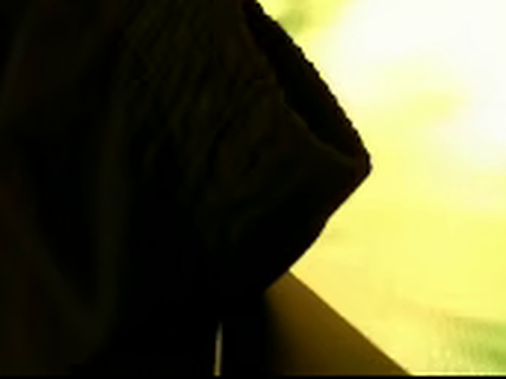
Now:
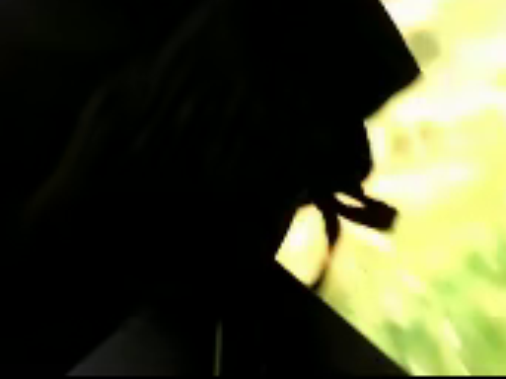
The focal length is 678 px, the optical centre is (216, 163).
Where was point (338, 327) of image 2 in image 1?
on the gripper
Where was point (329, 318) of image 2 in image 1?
on the gripper
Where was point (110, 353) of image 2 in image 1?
on the gripper
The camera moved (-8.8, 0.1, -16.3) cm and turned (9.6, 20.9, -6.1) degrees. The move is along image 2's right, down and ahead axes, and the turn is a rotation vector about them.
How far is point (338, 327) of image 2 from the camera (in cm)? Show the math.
Same point in image 1: it moves with the camera, so can't triangulate
Estimated depth ≈ 11.7 cm
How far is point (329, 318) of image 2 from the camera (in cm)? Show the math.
Same point in image 1: it moves with the camera, so can't triangulate
Estimated depth ≈ 12.3 cm
